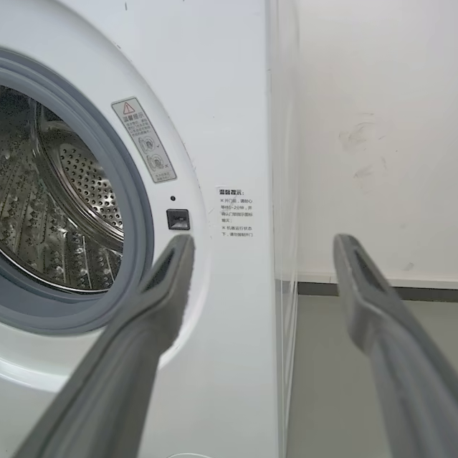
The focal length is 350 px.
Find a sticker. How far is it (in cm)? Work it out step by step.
Location: (127, 107)
Opposite edges: (123, 100), (167, 179)
Apparent span = sqrt((167 - 123)**2 + (179 - 100)**2) = 90 px
Physical span ~ 8.3 cm
Distance from the camera = focal length * physical span / apparent span = 350 * 8.3 / 90 = 32.3 cm
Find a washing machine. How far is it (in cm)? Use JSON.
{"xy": [39, 122], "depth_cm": 76.2}
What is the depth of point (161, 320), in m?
0.08
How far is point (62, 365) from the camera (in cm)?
48.5
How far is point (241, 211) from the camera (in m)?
0.33
